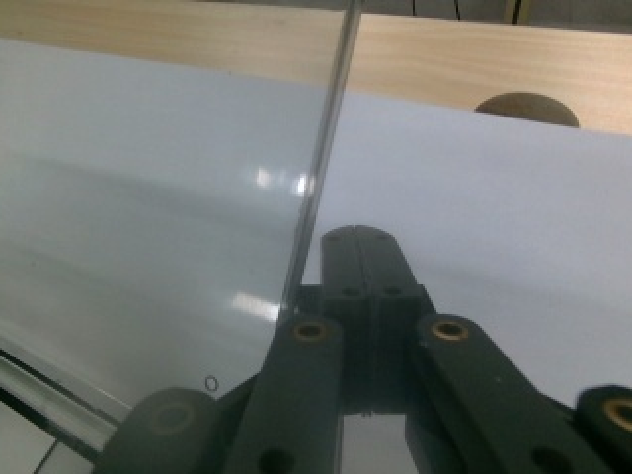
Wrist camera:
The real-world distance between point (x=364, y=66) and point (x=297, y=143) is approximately 93 millimeters.
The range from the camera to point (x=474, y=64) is 243 millimeters.
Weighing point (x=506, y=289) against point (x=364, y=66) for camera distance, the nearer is point (x=506, y=289).
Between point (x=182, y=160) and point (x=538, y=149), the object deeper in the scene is point (x=182, y=160).
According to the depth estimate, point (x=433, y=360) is 64 millimeters from the camera.
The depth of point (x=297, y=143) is 198 millimeters.
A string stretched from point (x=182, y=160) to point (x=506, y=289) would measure 152 millimeters.
